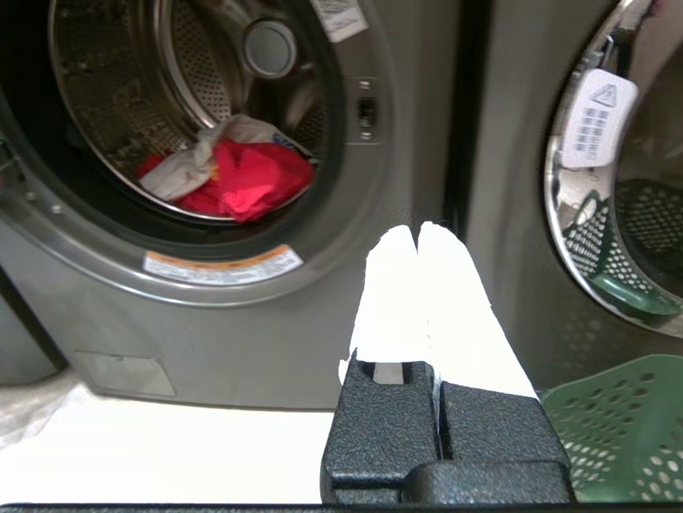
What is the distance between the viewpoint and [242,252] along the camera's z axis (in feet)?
2.17

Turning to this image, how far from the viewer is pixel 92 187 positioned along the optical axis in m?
0.68

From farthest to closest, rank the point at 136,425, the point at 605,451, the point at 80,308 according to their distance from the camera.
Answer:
the point at 136,425 > the point at 80,308 > the point at 605,451

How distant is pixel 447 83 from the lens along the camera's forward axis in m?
0.48

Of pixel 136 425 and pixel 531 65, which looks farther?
pixel 136 425

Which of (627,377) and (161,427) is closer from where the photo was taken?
(627,377)

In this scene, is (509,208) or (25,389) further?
(25,389)

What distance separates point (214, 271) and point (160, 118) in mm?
478

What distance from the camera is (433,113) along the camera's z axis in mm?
491

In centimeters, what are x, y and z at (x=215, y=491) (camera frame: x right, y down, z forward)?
(-20.6, 38.4, 76.8)

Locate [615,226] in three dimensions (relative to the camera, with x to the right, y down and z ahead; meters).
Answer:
(0.300, -0.033, 0.486)

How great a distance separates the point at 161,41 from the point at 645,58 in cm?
92.8

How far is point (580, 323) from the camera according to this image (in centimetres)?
60.0

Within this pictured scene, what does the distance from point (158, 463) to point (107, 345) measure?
0.22m

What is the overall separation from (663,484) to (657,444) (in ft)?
0.21

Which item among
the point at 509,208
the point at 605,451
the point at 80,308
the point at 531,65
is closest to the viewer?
the point at 531,65

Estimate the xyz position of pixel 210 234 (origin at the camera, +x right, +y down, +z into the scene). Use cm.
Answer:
(-19.7, -3.3, 70.8)

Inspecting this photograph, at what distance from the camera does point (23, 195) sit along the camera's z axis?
65.2 cm

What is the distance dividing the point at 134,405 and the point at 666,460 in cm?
89.6

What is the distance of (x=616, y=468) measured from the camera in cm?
65.8

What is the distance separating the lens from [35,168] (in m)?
0.62

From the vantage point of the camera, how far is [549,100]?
42.9cm

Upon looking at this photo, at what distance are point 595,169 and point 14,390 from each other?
3.575 ft
